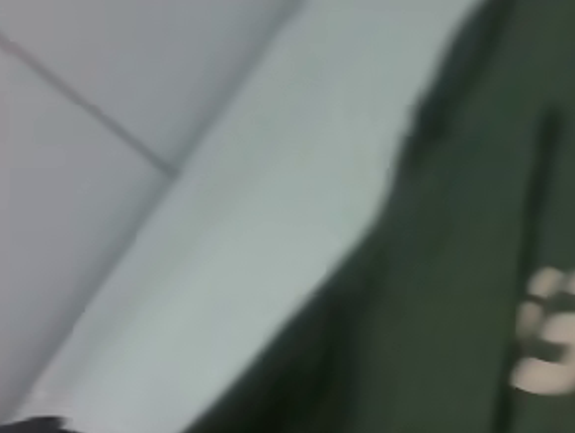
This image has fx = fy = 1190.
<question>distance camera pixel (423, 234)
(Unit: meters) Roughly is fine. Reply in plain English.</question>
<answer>0.56 m or so.</answer>
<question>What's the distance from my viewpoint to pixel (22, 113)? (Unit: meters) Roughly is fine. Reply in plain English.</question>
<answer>Around 0.91 m.</answer>
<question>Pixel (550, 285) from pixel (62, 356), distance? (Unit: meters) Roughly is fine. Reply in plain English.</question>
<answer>I get 0.51 m.</answer>
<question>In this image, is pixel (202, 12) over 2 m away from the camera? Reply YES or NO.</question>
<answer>NO</answer>
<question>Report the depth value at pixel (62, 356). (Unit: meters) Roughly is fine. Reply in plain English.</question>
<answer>Approximately 0.89 m.</answer>
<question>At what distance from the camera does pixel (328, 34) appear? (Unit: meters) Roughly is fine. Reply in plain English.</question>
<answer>It's 0.87 m away.</answer>
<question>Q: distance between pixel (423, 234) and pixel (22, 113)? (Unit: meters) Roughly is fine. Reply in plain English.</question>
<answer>Somewhere around 0.44 m.</answer>
